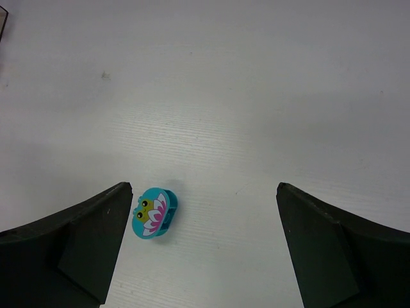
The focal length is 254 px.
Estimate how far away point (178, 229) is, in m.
0.321
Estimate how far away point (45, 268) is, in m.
0.072
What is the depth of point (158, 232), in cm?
29.6
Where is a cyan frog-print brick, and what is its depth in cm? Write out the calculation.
Pixel: (153, 213)
Opposite edges: (142, 239), (163, 189)
Size in pixels = sqrt((163 - 142)^2 + (239 - 189)^2) = 54 px
Physical size ≈ 6.3 cm
Depth = focal length * physical size / size in pixels = 254 * 6.3 / 54 = 29.6 cm
